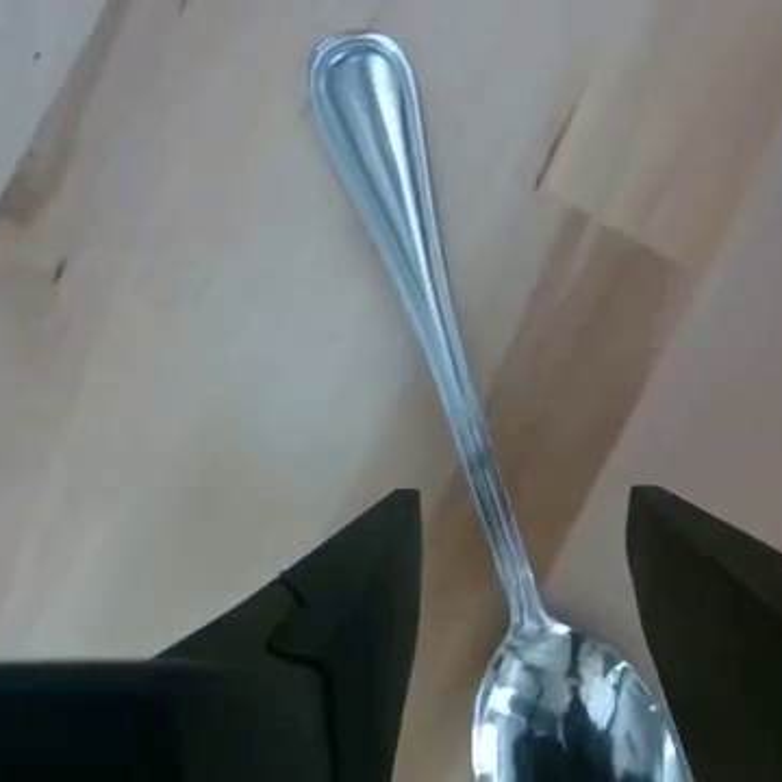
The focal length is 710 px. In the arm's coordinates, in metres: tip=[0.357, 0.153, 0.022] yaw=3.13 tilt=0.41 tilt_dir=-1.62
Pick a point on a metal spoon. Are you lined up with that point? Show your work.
Metal spoon: at (433, 346)
Spot straight below the gripper: (519, 502)
Gap right in the picture ≈ -0.016 m
Gap up in the picture ≈ 0.032 m
Picture right, in the arm's axes = (cos(yaw), sin(yaw)) = (cos(3.13), sin(3.13)) = (-1.000, 0.012)
Picture up, in the arm's axes = (-sin(yaw), cos(yaw)) = (-0.012, -1.000)
Move = gap right × picture right + gap up × picture up = -0.016 × (-1.000, 0.012) + 0.032 × (-0.012, -1.000) = (0.016, -0.032) m
Goal = tip + move = (0.357, 0.153) + (0.016, -0.032) = (0.373, 0.121) m
Distance to move = √(0.016² + (-0.032)²) = 0.036 m
Lined up (within 0.02 m)? 0.036 ≥ 0.02, so no
